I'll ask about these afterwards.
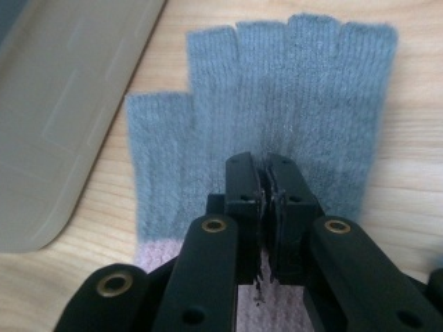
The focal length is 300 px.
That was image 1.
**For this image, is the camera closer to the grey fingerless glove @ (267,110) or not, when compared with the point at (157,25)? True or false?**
True.

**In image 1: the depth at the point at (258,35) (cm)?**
13 cm.

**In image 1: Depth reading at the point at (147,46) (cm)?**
21 cm.

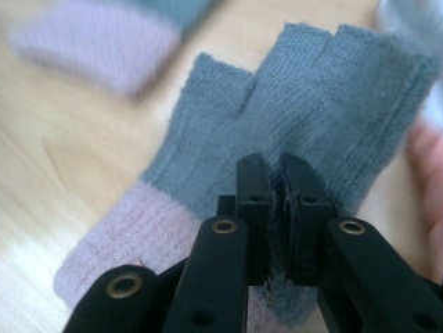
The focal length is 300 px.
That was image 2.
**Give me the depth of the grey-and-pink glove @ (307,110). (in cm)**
10 cm.

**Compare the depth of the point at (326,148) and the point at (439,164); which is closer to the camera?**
The point at (326,148).

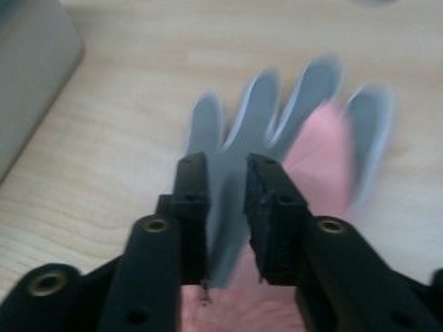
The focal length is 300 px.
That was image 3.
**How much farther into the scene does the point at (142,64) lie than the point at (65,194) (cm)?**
5 cm.

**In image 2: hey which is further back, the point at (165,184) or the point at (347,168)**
The point at (165,184).

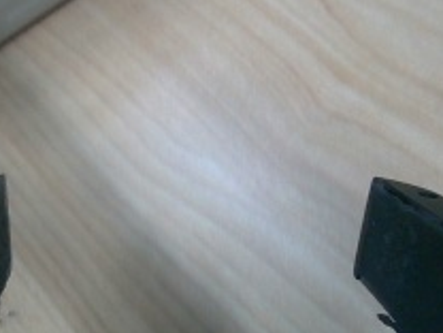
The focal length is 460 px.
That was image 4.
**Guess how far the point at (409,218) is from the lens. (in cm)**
9 cm.

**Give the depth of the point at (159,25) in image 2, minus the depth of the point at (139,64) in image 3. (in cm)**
-8 cm.

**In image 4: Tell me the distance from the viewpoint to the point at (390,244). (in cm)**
9 cm.

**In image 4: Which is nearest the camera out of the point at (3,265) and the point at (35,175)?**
The point at (3,265).

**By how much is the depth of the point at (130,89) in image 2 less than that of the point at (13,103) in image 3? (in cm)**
5 cm.

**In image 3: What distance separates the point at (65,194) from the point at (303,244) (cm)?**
18 cm.

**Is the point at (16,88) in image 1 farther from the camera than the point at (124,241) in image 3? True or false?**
False.

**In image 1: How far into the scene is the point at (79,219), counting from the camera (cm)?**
17 cm.

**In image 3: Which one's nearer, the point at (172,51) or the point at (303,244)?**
The point at (303,244).

